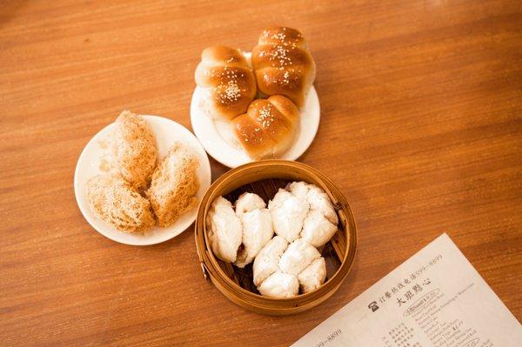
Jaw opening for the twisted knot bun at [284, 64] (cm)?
6.8 centimeters

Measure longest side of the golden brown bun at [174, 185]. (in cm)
8.9 centimeters

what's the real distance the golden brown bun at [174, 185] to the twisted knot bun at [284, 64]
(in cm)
19.2 centimeters

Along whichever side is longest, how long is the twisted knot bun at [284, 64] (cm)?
9.6 centimeters

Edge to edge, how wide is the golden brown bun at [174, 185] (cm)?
4.9 centimeters

